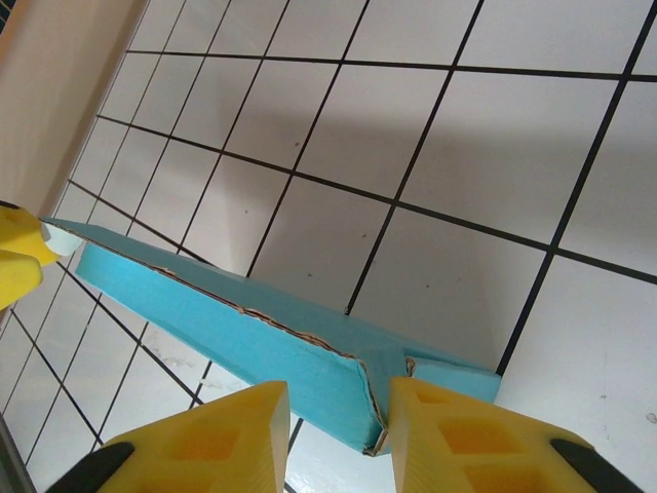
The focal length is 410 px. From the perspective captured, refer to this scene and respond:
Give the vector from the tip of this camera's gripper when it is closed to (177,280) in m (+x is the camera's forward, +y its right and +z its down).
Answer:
(0.071, -0.063, -0.022)

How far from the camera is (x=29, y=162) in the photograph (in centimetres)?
61.2

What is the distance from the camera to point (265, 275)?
1.051ft

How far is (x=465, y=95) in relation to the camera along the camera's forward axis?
26.4 centimetres

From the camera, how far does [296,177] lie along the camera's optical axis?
329 mm

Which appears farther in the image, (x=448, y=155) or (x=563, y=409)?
(x=448, y=155)

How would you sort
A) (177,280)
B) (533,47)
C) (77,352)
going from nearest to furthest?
(177,280), (533,47), (77,352)

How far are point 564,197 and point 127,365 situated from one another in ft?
1.283

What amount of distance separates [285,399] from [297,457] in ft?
0.675

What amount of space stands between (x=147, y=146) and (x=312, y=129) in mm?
245

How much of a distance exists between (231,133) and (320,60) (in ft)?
0.358

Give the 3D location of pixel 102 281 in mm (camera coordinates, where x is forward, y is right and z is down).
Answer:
(201, -113, 16)

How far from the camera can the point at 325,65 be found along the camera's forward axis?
13.46 inches

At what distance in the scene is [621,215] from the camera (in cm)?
20.0

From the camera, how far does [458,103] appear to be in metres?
0.265

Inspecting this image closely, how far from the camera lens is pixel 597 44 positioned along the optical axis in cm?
22.6

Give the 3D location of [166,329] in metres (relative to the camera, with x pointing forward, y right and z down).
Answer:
(0.168, -0.067, 0.033)

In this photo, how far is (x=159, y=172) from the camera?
1.455 ft

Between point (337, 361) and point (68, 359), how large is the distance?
45.7cm

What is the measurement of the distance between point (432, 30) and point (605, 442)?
0.274 metres

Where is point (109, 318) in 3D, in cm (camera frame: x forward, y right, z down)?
(42.8, -23.3, 7.2)

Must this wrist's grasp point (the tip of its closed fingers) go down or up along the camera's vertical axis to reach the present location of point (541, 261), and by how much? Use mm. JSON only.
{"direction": "up", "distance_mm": 29}

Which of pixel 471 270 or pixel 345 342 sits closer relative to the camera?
pixel 345 342

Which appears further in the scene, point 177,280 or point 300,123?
point 300,123

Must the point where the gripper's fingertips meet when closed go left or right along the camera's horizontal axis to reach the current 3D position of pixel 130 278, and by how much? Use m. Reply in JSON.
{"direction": "left", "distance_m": 0.093}

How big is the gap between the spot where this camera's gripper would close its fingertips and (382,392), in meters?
0.021

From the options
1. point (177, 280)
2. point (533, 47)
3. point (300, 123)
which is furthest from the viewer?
point (300, 123)
